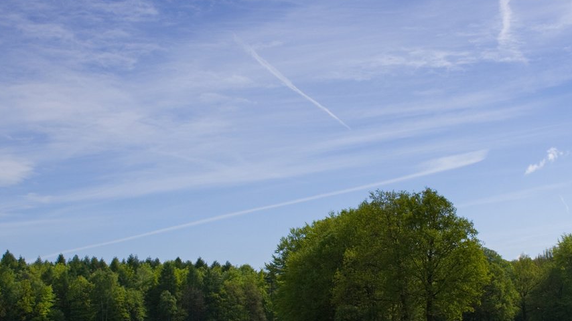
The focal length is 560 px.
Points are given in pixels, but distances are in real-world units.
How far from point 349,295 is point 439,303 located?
12.7m

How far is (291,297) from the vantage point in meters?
76.7

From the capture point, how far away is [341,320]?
70907 mm

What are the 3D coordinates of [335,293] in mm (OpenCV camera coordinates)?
(6026, 15897, 65568)

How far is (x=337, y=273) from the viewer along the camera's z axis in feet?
218

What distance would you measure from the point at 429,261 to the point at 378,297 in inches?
364

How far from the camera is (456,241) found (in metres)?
57.3

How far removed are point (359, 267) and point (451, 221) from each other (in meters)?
12.8

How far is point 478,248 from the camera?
56.6 metres

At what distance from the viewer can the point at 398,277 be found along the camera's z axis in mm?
59220

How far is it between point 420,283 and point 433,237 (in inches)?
224

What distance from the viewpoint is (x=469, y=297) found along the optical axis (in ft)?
187

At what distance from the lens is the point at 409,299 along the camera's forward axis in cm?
6075

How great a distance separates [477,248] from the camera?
56.5 meters

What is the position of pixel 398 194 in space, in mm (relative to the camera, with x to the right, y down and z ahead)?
(12825, 4080, 62403)

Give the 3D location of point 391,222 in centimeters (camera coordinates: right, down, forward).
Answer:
(1179, 704, 6132)
